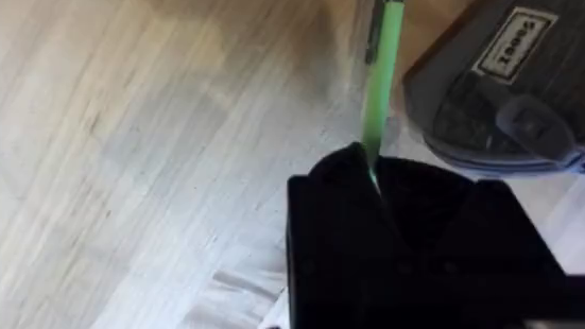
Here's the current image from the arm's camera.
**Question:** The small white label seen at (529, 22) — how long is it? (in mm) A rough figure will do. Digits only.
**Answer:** 36

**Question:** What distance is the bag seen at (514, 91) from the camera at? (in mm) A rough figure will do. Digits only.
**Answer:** 169

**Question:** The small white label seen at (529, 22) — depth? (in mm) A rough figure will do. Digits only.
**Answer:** 178

